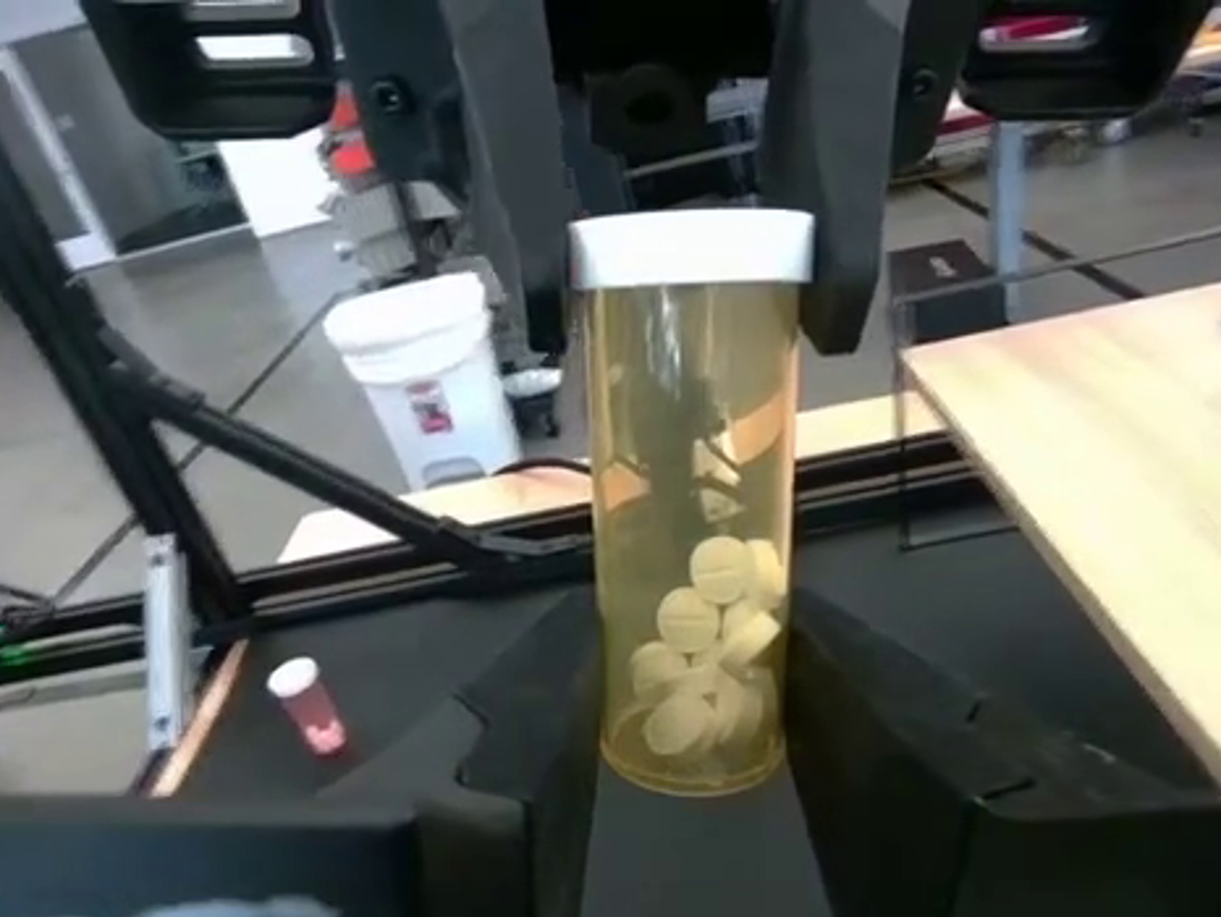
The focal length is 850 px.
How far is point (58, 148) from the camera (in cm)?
484.3
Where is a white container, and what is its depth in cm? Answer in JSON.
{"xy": [407, 331], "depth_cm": 232.1}
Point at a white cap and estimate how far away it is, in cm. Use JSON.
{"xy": [677, 247], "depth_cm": 7.9}
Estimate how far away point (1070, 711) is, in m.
0.437
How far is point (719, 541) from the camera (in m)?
0.090
